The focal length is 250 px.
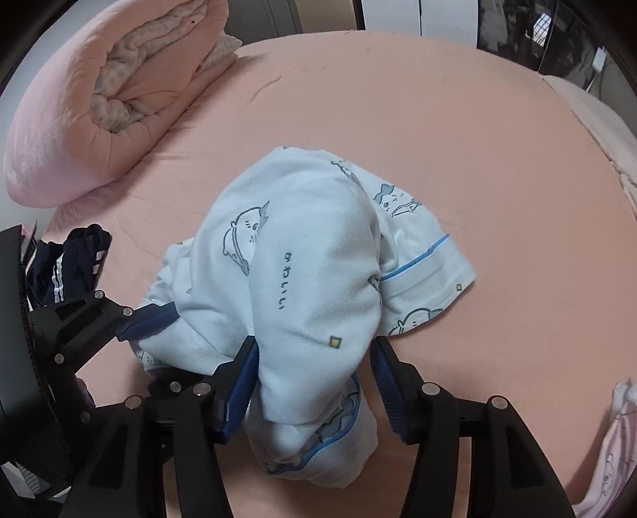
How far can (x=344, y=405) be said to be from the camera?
0.10 metres

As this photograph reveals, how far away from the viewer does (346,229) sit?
0.10 meters

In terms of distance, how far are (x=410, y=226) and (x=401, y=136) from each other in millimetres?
149

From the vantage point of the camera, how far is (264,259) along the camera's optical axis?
0.10 meters

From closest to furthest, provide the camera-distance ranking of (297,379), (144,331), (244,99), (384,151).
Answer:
(297,379)
(144,331)
(384,151)
(244,99)

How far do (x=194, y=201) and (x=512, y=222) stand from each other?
1.066ft

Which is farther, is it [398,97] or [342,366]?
[398,97]

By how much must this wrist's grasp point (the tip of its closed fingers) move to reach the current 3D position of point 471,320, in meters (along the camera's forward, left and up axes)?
(0.015, -0.103, 0.008)

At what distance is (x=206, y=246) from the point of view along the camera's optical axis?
126mm

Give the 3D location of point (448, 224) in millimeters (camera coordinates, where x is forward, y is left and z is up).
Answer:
(177, -104, 44)

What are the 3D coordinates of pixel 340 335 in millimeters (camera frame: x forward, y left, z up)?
(91, -8, -21)

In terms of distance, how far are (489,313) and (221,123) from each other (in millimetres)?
434

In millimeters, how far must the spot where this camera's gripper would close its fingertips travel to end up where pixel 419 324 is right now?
68

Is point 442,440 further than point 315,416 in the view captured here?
No

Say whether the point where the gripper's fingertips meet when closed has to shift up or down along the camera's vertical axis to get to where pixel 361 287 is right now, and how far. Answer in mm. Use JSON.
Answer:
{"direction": "up", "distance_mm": 33}

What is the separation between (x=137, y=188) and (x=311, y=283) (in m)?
0.38

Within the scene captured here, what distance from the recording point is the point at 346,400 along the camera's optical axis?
0.10m

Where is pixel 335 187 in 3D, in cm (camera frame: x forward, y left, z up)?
(10.6, -0.7, 4.1)

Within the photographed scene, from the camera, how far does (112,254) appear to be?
241 millimetres

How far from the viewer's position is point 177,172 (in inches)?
11.11

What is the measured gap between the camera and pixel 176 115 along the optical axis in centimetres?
38.8

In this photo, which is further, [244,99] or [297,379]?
[244,99]

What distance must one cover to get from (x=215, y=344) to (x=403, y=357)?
110 millimetres

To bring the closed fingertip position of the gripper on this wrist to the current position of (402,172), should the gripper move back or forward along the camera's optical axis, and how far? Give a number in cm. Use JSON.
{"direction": "forward", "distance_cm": 7.8}

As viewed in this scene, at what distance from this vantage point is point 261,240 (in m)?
0.10

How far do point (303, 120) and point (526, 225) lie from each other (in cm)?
28.7

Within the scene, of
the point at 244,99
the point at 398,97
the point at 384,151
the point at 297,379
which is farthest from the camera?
the point at 244,99
